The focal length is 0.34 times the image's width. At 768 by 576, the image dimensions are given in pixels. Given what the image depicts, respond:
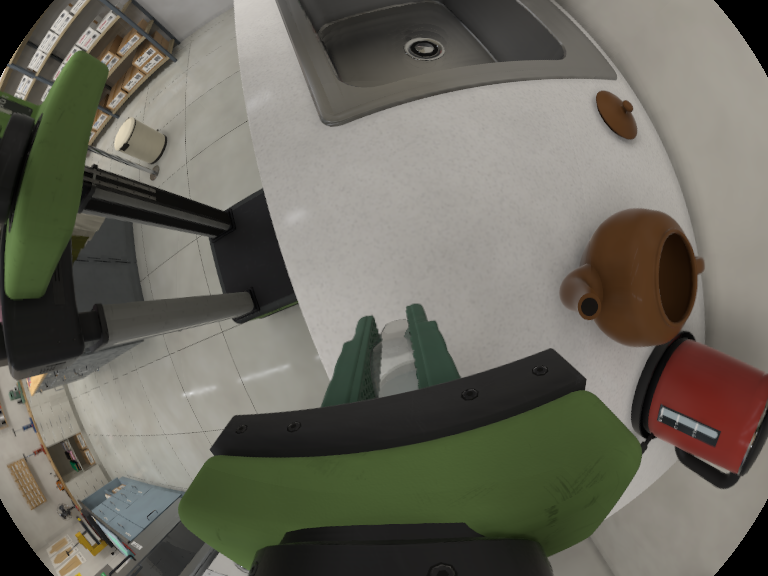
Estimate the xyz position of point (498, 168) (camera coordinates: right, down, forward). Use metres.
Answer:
(0.123, -0.129, 0.246)

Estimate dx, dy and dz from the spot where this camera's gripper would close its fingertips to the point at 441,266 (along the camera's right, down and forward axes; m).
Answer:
(0.050, -0.048, 0.072)

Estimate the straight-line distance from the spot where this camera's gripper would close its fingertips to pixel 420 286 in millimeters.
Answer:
84

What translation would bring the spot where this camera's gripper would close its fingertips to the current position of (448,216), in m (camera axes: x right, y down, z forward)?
(0.058, -0.098, 0.069)

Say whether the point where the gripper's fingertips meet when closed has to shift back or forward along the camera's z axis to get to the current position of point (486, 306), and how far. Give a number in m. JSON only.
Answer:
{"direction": "forward", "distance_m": 0.069}

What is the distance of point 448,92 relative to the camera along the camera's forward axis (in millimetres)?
246

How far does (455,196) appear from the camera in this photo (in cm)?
25.1

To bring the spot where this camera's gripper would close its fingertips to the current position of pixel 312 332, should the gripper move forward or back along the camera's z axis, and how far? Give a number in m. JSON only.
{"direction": "forward", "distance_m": 0.084}

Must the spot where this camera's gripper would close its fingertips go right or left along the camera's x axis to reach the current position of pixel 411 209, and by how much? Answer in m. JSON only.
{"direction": "right", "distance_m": 0.021}

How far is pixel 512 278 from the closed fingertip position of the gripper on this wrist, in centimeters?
14.6

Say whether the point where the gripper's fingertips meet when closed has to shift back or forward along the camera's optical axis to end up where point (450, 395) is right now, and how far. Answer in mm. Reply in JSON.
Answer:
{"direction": "back", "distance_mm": 119}

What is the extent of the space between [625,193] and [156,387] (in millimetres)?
2434

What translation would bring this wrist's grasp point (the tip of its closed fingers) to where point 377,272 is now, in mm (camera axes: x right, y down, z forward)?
(-13, -42, 77)

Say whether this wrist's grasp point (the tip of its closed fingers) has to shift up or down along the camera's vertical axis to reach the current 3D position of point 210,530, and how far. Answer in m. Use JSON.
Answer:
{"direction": "down", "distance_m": 0.029}

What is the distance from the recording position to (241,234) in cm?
94.1

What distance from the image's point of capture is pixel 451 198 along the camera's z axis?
252 mm

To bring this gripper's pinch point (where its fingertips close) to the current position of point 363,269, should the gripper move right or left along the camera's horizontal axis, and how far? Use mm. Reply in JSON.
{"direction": "left", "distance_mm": 27}

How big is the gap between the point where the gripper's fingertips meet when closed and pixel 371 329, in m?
0.027

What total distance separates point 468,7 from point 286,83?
1.640 ft

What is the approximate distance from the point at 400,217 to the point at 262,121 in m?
0.223
